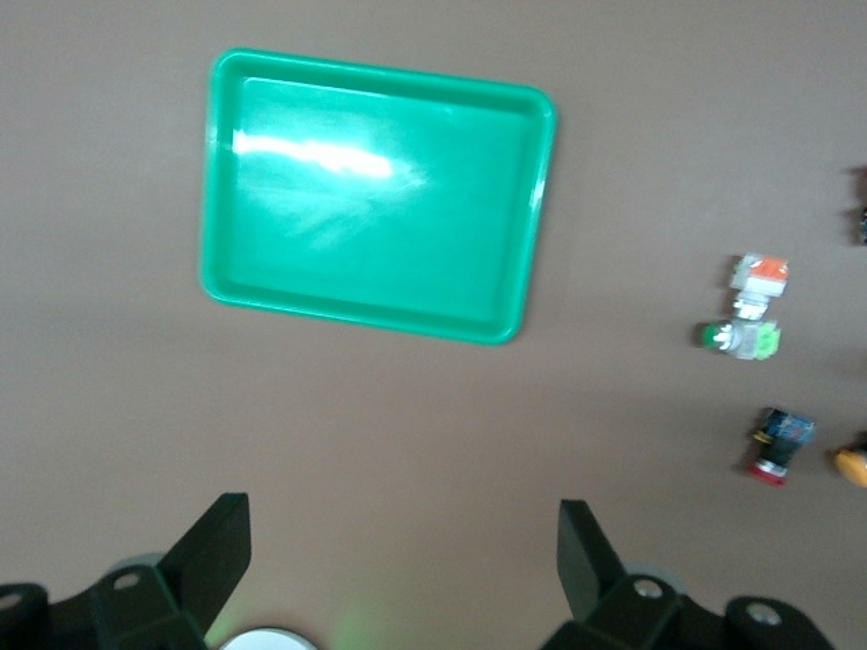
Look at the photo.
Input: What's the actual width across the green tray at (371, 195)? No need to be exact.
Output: 13in
